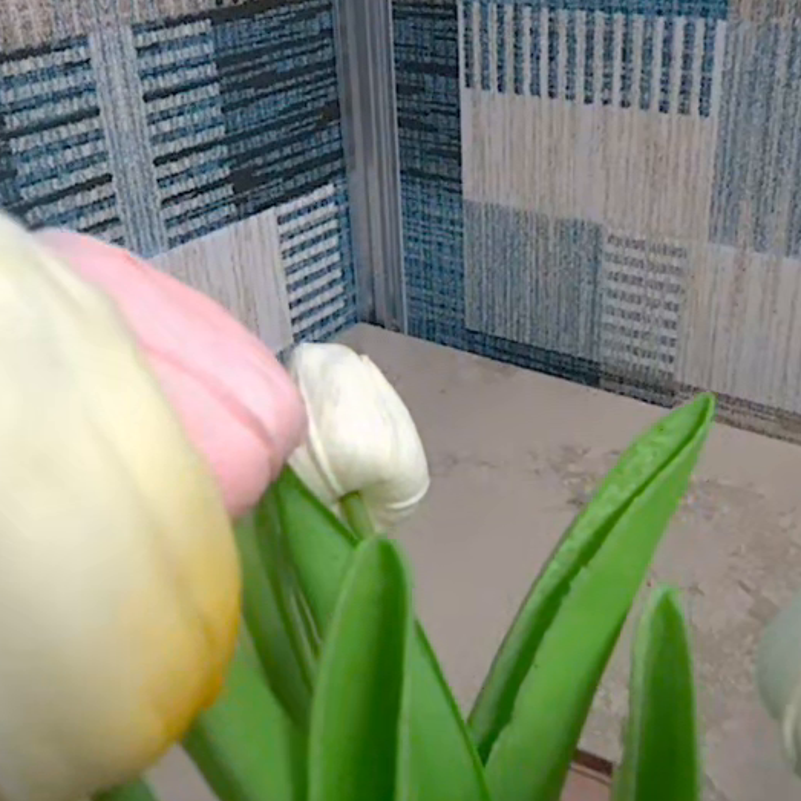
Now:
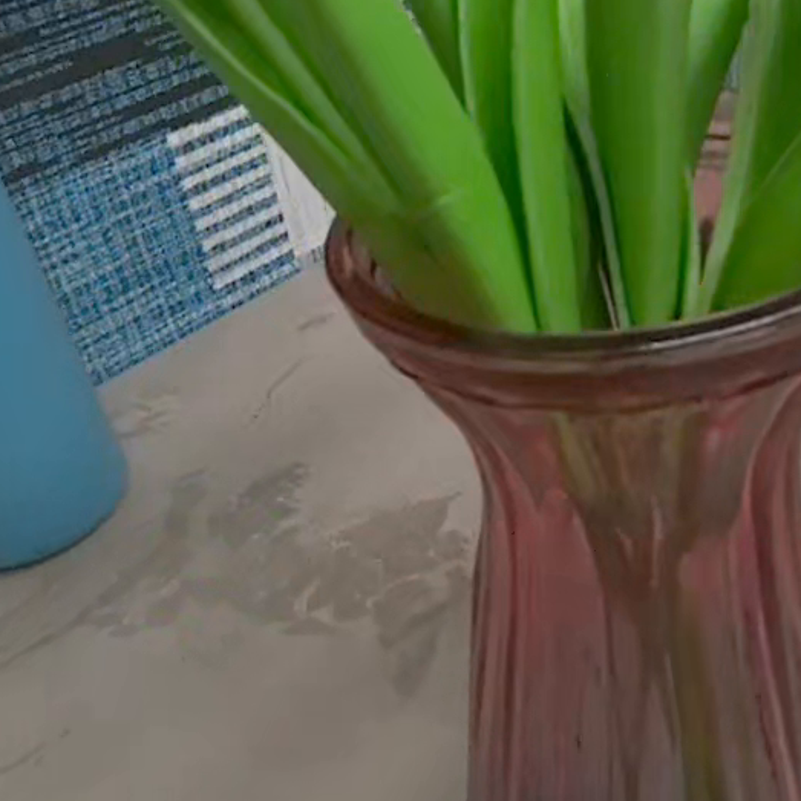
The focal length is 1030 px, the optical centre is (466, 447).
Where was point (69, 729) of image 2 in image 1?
out of view
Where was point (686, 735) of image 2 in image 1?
out of view
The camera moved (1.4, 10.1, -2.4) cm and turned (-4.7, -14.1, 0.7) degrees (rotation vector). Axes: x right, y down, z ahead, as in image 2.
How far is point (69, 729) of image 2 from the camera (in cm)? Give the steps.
Match in image 1: out of view, so can't triangulate
Depth ≈ 40.4 cm
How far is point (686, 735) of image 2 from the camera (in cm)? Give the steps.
Match in image 1: out of view, so can't triangulate
Depth ≈ 18.8 cm
